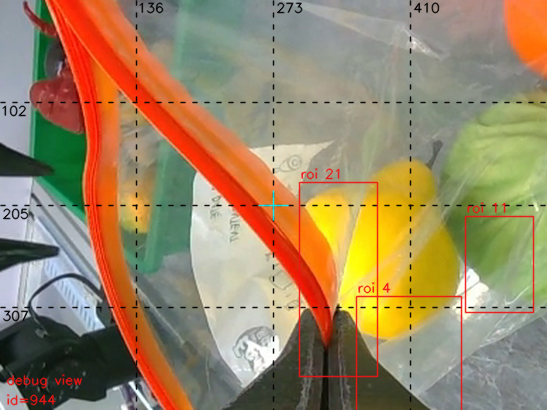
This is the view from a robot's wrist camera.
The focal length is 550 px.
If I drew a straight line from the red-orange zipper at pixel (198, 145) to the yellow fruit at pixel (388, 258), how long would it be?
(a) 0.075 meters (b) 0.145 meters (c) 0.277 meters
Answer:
b
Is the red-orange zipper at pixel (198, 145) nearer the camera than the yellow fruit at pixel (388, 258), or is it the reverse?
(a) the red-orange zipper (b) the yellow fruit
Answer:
a
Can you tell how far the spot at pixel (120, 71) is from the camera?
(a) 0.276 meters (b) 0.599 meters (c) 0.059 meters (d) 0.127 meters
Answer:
d
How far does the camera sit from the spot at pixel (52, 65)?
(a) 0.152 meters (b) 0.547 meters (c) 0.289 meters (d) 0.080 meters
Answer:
b
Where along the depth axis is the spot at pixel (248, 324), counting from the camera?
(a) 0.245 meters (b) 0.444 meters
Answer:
a
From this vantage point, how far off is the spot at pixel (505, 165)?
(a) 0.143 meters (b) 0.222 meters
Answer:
b
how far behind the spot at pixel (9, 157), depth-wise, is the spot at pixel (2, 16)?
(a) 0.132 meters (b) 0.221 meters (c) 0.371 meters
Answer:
b
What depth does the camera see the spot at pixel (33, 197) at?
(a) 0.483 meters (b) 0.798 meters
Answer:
b
